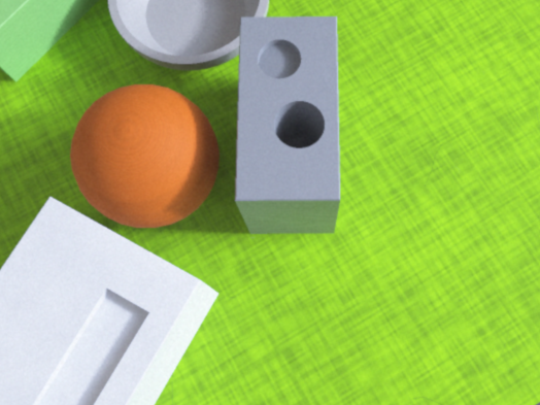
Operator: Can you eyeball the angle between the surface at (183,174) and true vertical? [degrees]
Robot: 37 degrees
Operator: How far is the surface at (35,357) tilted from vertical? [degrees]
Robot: 90 degrees
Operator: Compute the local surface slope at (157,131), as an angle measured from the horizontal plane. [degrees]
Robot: 23 degrees
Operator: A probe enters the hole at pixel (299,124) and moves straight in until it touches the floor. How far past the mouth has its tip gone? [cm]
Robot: 4 centimetres
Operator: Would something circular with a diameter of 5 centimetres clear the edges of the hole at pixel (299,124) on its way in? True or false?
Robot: false
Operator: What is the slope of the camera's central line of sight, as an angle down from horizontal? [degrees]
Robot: 74 degrees
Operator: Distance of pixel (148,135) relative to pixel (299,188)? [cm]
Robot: 7 centimetres
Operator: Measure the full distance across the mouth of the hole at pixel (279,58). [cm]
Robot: 2 centimetres
